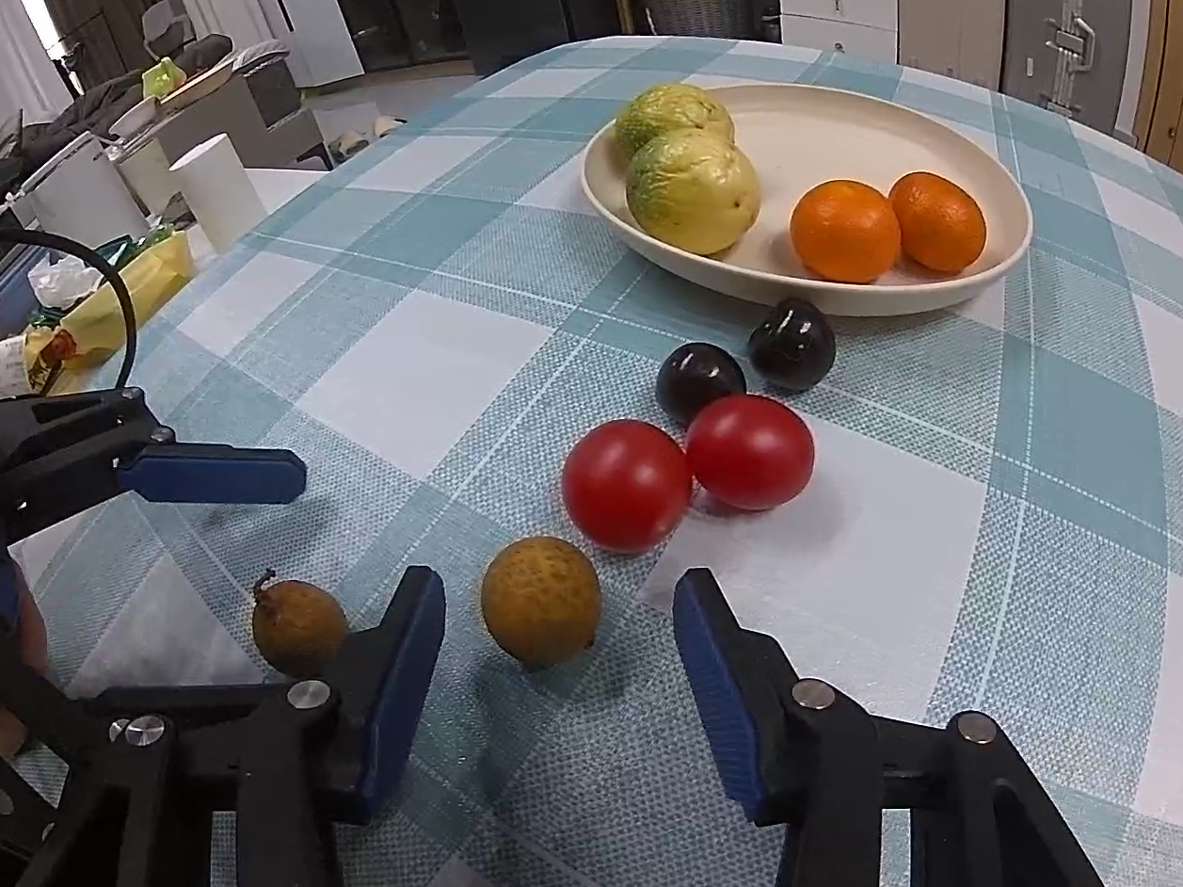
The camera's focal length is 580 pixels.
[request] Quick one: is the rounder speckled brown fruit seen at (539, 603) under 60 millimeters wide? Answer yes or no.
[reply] Yes.
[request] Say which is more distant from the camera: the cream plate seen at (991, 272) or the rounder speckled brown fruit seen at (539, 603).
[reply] The cream plate.
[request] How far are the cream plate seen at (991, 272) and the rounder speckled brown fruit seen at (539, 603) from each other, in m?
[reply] Around 0.169 meters.
